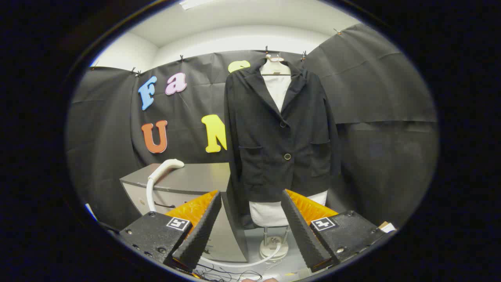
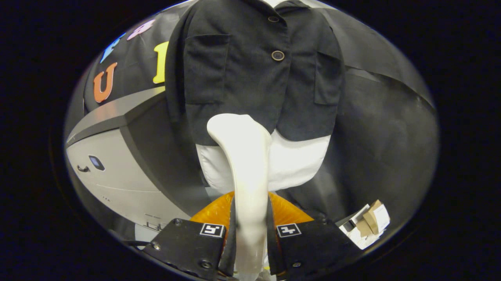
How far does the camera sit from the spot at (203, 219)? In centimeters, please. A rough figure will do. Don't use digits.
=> seven centimetres
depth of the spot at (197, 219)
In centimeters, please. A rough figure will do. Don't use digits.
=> seven centimetres
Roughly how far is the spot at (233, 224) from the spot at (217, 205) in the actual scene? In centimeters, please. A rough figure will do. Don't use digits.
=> three centimetres
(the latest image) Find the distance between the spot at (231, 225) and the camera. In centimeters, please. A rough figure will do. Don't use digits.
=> seven centimetres
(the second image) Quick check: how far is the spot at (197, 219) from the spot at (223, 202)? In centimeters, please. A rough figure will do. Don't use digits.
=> four centimetres
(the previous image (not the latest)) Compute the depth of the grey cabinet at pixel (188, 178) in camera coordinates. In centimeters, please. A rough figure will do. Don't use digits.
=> forty-two centimetres
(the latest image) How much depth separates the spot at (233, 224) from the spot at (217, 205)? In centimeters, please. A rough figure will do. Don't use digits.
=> three centimetres
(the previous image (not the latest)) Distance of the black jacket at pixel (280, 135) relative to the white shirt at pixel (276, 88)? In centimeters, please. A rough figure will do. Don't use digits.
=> twenty centimetres
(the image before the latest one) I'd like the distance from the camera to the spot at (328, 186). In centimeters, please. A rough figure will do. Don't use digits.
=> forty-three centimetres
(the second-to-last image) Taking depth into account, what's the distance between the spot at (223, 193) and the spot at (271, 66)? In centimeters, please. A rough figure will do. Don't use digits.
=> fifty-six centimetres
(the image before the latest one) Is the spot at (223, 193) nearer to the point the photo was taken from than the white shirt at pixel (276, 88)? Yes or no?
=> yes
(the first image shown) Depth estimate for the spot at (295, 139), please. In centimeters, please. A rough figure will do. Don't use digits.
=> forty-two centimetres
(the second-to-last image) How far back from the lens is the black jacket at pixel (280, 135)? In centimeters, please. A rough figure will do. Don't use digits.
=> forty-two centimetres
